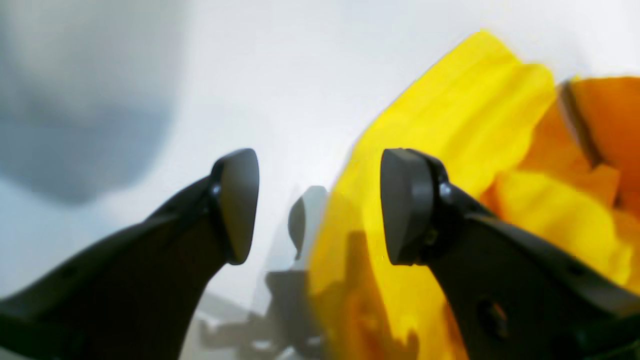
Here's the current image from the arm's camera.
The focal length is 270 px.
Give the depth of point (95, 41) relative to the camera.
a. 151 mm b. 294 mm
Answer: a.
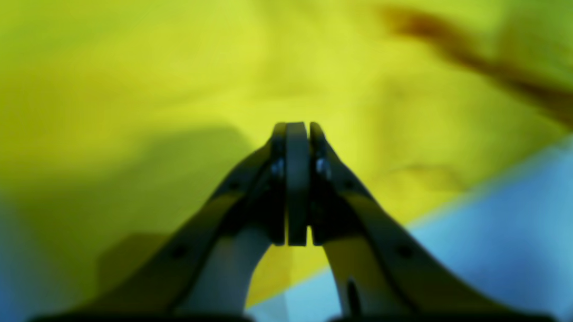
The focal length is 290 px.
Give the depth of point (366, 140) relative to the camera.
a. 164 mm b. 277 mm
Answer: a.
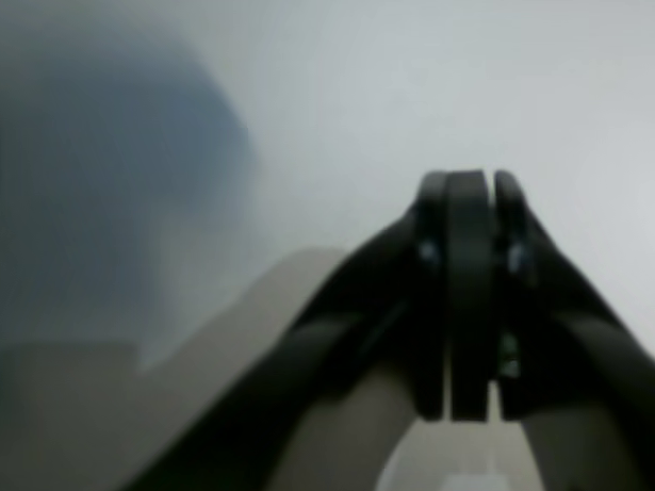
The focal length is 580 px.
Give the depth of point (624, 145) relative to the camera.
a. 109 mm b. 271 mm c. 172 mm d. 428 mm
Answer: c.
